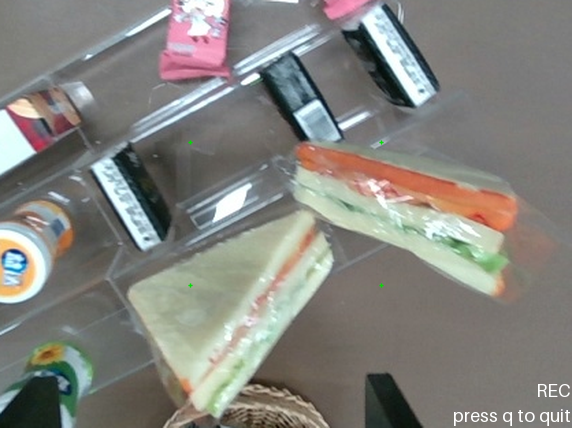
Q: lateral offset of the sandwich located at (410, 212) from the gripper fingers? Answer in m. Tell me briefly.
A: I'd say 0.102 m to the right.
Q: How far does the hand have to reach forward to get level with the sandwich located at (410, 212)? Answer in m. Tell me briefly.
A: 0.158 m in the pointing direction.
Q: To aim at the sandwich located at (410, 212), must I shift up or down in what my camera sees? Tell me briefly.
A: Go up to aim at the sandwich located at (410, 212).
